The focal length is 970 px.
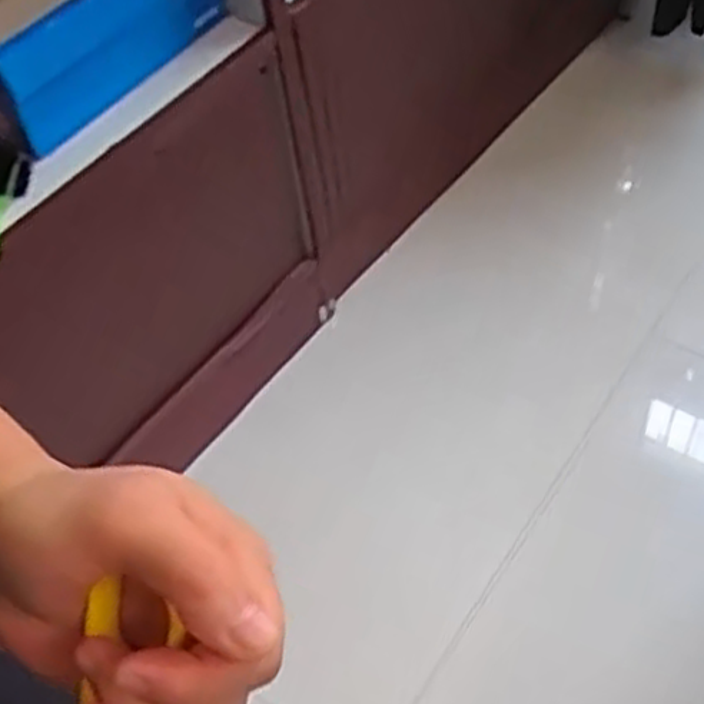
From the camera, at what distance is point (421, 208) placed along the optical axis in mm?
1699

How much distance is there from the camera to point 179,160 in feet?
3.927

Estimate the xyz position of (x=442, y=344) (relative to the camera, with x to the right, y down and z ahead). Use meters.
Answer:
(0.175, -0.014, 1.840)

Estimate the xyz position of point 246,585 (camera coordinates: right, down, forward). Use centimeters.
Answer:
(-2.9, 6.7, 28.3)

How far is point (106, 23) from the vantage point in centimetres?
112.9

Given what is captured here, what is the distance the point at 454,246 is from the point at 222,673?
158.0 cm

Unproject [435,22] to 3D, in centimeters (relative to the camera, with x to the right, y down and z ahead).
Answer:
(13.8, -52.0, 157.0)

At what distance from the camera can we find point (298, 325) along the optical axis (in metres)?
1.512

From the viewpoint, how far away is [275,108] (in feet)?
4.201

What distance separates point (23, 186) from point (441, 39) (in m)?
0.779

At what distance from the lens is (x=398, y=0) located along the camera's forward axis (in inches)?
60.21

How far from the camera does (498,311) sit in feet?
6.533

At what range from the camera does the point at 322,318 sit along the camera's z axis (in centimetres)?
158.4

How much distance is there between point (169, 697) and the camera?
28.0 cm

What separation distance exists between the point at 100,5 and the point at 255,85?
0.657 feet
